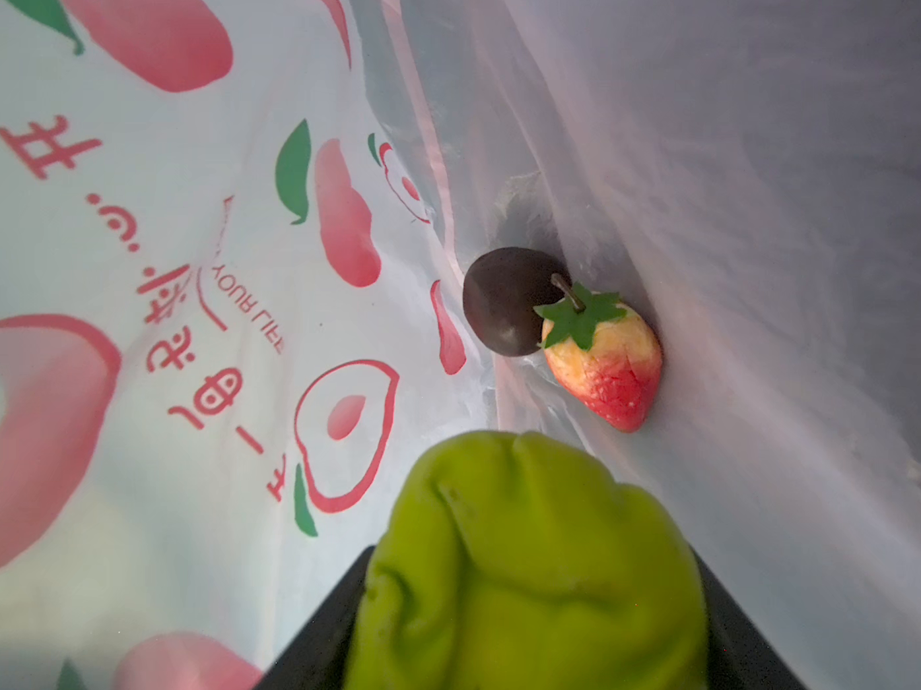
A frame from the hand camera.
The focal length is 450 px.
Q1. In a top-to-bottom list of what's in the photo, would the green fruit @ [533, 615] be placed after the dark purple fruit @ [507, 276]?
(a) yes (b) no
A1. (a)

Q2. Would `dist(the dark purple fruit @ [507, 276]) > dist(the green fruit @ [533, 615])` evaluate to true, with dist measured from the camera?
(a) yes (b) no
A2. (a)

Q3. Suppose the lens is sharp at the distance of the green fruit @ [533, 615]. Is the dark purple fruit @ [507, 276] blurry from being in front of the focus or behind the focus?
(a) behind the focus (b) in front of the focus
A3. (a)

